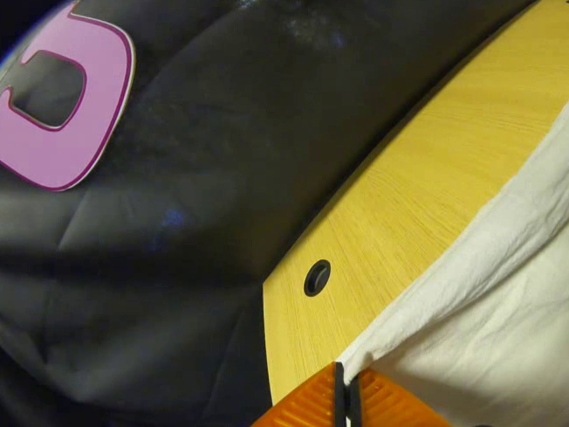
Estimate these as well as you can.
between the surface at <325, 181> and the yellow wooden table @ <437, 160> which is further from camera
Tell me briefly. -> the surface at <325, 181>
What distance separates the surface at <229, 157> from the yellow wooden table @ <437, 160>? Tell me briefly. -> Somewhere around 0.254 meters.
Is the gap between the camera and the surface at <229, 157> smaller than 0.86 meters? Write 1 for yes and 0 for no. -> 1
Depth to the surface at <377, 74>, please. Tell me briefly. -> The depth is 0.336 meters.
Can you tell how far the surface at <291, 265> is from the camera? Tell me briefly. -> It's about 0.421 meters away.
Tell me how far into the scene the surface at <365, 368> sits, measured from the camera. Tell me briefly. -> Around 0.109 meters.
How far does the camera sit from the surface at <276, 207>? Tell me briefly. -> Maybe 0.410 meters.
